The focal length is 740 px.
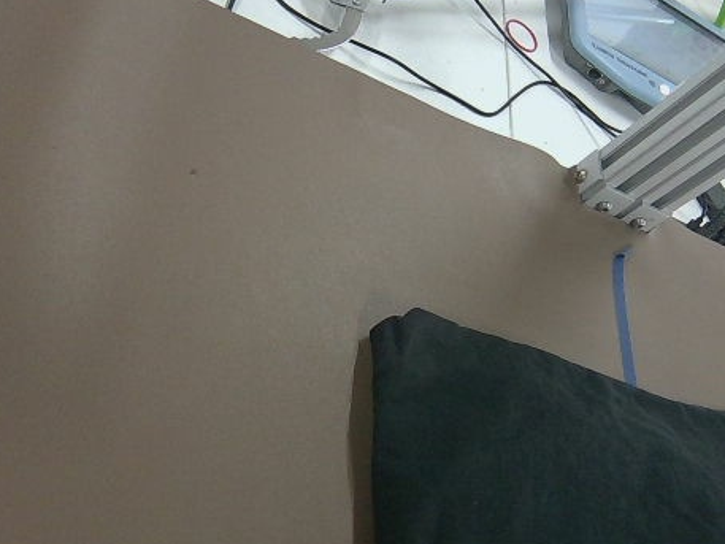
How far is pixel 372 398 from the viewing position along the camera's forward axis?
34.3 cm

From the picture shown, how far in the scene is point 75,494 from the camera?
0.870 ft

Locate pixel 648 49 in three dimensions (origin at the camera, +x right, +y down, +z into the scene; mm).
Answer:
(335, -261, 850)

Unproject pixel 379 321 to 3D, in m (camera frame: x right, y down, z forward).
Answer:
(0.009, 0.024, 0.366)

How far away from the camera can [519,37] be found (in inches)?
29.87

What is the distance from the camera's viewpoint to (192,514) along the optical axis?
0.922 feet

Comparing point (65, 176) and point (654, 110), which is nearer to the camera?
point (65, 176)

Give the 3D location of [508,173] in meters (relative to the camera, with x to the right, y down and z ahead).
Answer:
(0.093, -0.063, 0.468)

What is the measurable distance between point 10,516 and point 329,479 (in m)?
0.121

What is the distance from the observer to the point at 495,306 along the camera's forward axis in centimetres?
40.9

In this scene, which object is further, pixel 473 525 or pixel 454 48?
pixel 454 48

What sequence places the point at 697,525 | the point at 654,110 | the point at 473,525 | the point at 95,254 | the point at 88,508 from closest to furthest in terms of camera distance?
the point at 88,508
the point at 95,254
the point at 473,525
the point at 697,525
the point at 654,110

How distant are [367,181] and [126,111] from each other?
12.9 centimetres

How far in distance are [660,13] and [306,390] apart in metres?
0.805

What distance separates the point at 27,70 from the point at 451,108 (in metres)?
0.393

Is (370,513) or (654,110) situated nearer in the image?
(370,513)

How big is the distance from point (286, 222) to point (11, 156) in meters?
0.122

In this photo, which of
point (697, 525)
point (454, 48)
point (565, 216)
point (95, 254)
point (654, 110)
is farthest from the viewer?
point (454, 48)

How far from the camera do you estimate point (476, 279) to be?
412 millimetres

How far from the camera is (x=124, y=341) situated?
0.299 m

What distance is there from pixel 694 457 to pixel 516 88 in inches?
16.21

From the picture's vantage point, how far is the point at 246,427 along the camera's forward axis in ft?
1.008

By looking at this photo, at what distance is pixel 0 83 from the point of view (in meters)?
0.324
